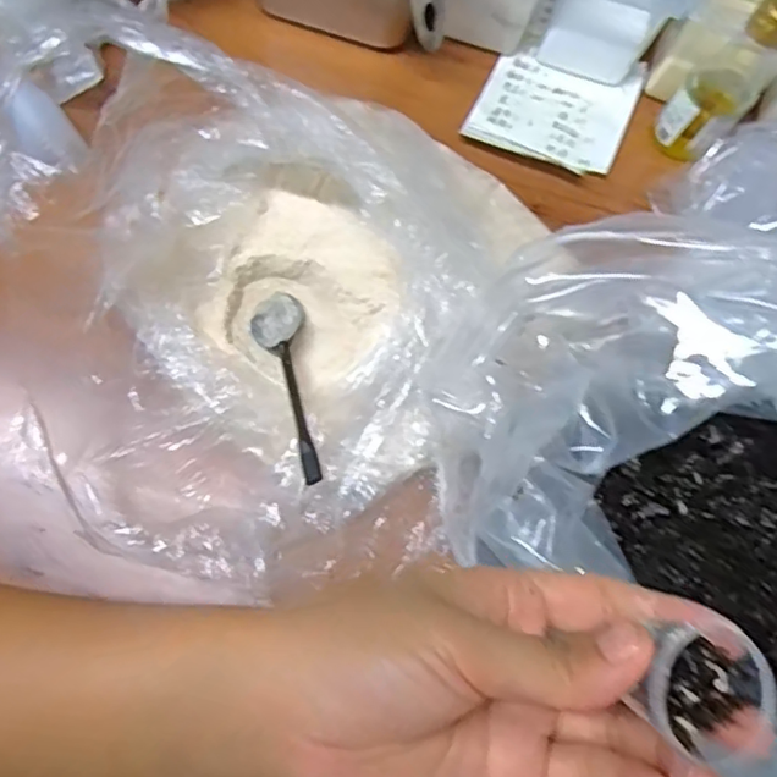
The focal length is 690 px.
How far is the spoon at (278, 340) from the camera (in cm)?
39.8
